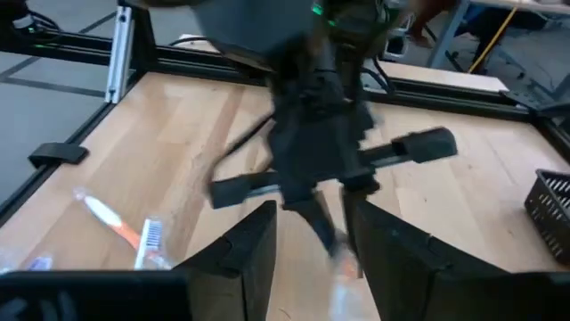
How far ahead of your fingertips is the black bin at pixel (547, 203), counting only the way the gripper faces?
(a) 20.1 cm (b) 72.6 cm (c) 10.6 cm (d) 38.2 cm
(a)
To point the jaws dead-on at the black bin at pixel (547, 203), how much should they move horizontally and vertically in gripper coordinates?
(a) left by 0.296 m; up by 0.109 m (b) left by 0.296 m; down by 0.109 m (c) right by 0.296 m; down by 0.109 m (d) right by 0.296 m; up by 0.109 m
(c)
